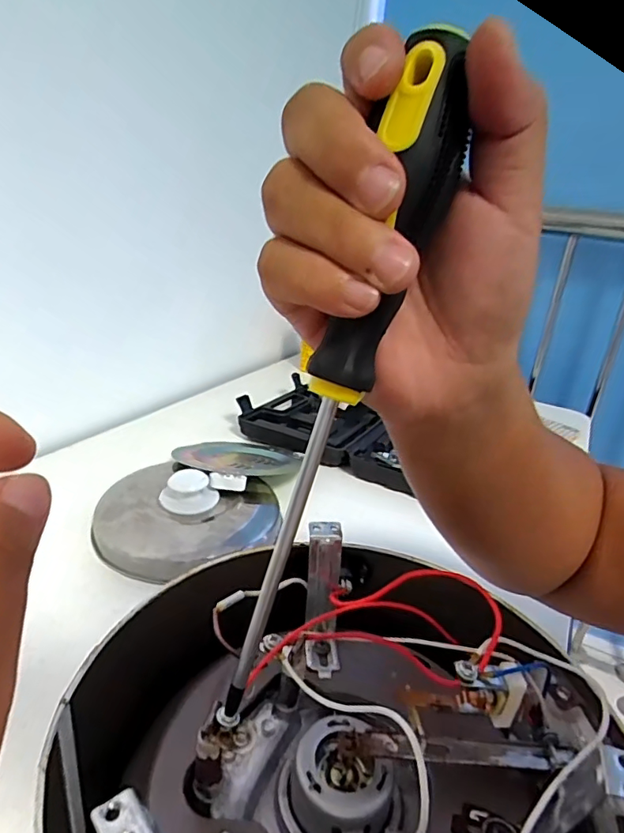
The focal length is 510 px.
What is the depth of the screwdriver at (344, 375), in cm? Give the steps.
Edges: (415, 30), (229, 728)
Physical size across the line of sight ≈ 23.3 cm
Apparent size = sqrt((415 - 229)^2 + (728 - 30)^2) = 722 px
Depth = focal length * physical size / apparent size = 510 * 23.3 / 722 = 16.5 cm
